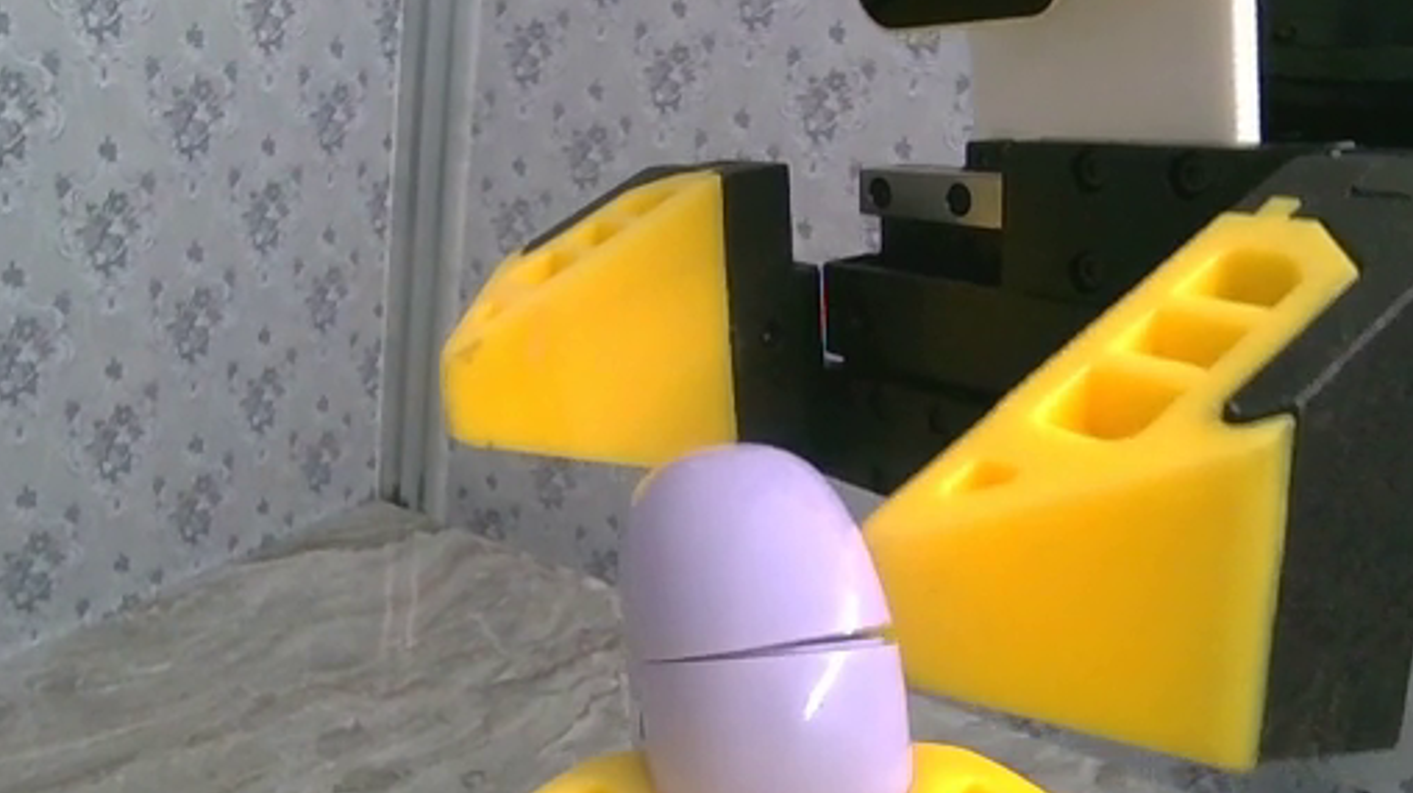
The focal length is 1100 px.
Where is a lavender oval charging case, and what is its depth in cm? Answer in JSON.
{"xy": [766, 699], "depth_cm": 7.7}
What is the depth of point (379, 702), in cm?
62.3
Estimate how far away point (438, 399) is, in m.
0.896
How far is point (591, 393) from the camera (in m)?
0.187
